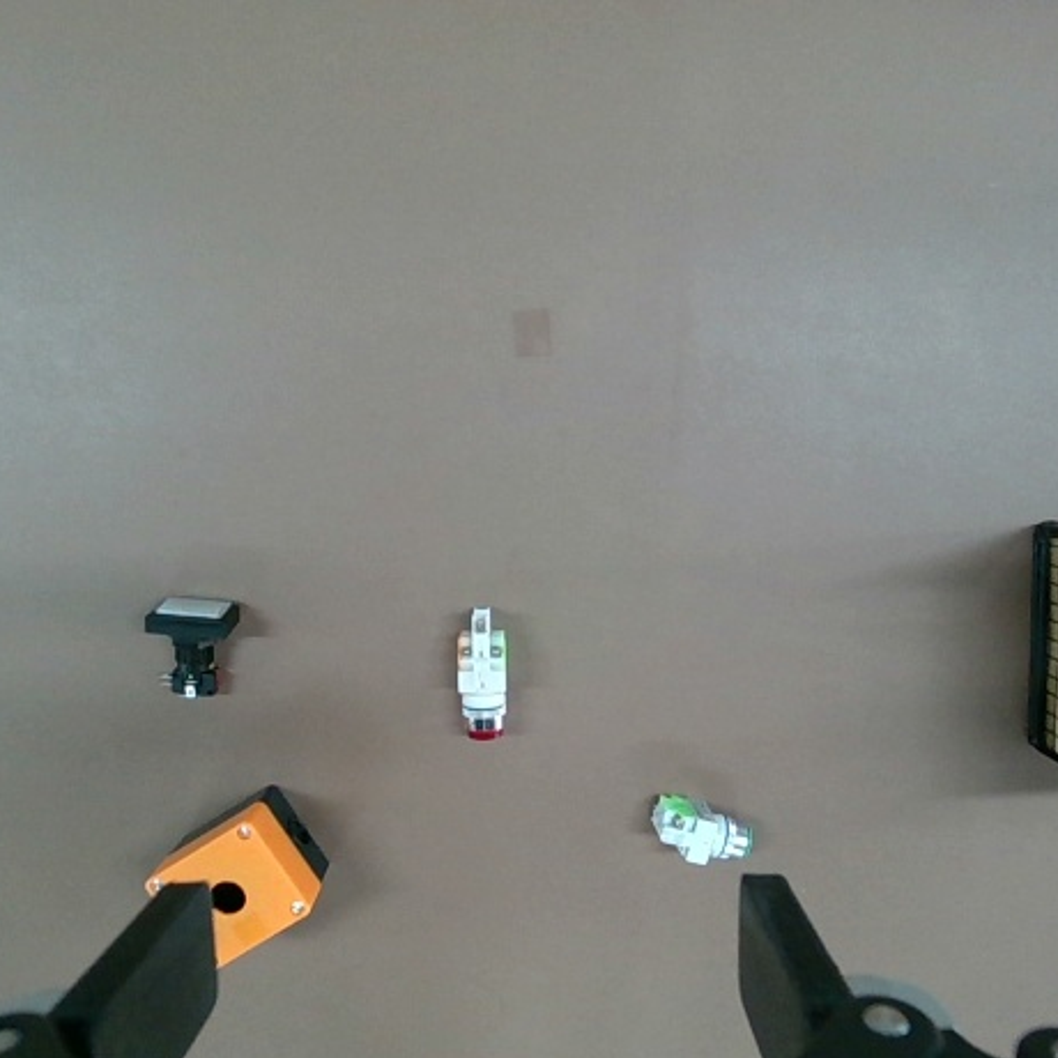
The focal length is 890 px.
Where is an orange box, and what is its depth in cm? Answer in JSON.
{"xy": [258, 856], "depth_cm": 53.8}
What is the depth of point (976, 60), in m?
0.555
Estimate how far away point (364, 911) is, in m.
0.613
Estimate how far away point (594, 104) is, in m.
0.549
